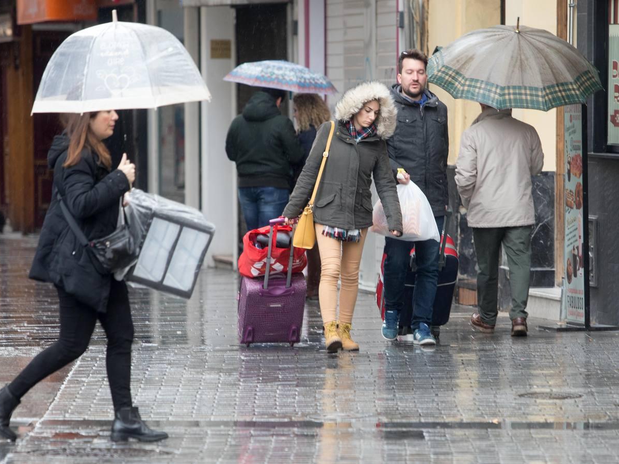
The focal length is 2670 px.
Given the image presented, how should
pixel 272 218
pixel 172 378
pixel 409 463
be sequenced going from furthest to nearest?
pixel 272 218 > pixel 172 378 > pixel 409 463

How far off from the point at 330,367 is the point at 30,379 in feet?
13.2

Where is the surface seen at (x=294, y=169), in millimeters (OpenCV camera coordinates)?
(-129, -550, 23422)

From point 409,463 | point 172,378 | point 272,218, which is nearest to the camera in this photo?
point 409,463

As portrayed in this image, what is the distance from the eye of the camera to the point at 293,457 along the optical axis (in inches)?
472

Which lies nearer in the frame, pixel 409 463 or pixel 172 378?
pixel 409 463

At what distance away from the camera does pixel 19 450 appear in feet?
40.4

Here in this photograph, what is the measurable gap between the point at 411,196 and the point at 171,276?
443 cm

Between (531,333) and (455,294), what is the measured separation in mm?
4203

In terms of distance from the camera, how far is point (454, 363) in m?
16.6

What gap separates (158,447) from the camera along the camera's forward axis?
1241 centimetres

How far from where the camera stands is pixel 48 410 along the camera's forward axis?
1399 centimetres

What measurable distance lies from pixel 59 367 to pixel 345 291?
16.9 ft

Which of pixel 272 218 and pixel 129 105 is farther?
pixel 272 218

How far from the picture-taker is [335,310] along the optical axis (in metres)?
17.3

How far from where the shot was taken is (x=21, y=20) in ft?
124

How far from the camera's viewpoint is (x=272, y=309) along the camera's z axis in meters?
17.7

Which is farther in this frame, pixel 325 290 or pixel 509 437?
pixel 325 290

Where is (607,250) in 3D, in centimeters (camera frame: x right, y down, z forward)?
(219, 14, 1964)

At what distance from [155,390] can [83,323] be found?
8.22 feet

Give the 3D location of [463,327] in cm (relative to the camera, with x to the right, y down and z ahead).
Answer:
(115, 71, 1986)

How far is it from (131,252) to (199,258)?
0.85 m

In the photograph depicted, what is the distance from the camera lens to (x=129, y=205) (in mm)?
12749
